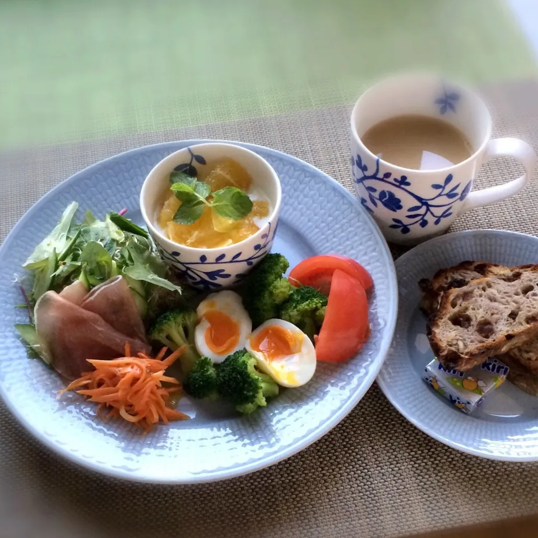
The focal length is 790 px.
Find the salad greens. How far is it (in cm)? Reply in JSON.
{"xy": [97, 255], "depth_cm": 49.6}
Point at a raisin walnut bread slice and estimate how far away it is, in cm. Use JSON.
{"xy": [452, 281], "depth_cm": 51.2}
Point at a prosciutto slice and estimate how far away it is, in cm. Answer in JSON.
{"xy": [82, 333], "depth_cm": 47.7}
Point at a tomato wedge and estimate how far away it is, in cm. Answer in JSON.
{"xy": [343, 320], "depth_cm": 48.2}
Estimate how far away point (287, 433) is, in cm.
45.8
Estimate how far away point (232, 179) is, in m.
0.51
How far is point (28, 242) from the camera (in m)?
0.53
